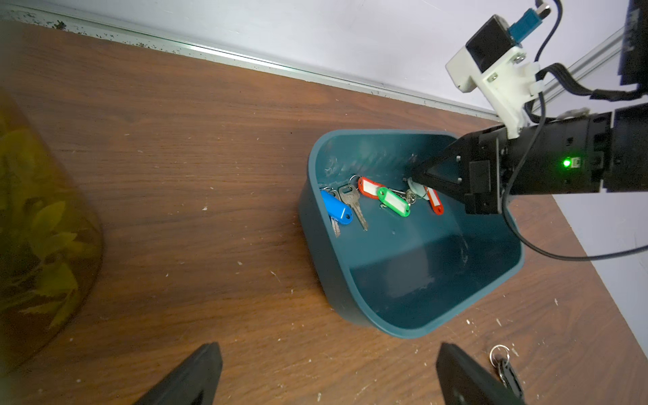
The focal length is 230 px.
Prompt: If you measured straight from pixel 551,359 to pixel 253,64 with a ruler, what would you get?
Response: 0.549 meters.

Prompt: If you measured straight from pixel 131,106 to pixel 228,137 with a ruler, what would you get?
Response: 0.083 meters.

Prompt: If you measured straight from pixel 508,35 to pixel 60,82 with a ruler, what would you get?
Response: 0.368 meters.

